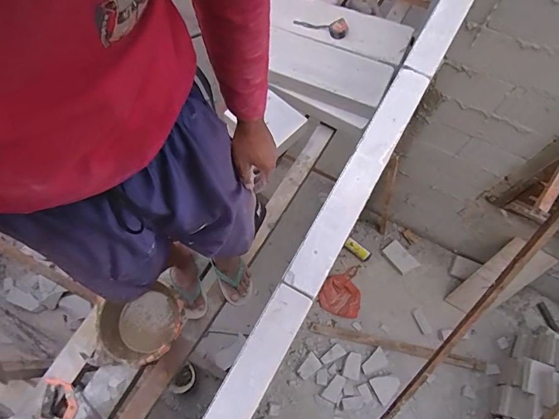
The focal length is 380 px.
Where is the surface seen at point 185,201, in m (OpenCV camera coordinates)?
(-0.149, -0.012, 0.603)

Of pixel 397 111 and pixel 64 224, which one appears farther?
pixel 397 111

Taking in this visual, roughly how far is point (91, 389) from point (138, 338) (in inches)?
8.60

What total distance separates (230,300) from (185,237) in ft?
1.993

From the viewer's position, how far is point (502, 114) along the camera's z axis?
1.761 metres

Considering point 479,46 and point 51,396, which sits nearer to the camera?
point 51,396

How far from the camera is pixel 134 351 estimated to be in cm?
114.6

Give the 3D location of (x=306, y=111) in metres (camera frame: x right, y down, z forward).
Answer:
(0.105, -0.380, 1.503)

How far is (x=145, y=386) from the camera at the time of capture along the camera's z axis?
1.137 metres

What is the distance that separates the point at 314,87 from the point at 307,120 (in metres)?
0.126

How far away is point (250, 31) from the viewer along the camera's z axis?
465 mm

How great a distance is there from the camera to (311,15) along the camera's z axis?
5.696 ft

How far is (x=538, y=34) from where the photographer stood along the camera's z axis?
1380 millimetres

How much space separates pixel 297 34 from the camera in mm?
1531

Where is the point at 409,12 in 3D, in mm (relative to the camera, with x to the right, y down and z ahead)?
(583, -886, 1773)

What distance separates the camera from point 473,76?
5.515 feet

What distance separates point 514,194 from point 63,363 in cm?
231.1

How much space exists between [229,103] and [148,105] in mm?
253

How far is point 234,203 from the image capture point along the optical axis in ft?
2.183

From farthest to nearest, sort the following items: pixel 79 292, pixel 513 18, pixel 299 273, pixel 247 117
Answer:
pixel 79 292
pixel 513 18
pixel 299 273
pixel 247 117

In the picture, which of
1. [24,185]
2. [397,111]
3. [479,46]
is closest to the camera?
[24,185]

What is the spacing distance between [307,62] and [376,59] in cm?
26.0

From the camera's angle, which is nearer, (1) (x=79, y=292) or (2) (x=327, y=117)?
(2) (x=327, y=117)
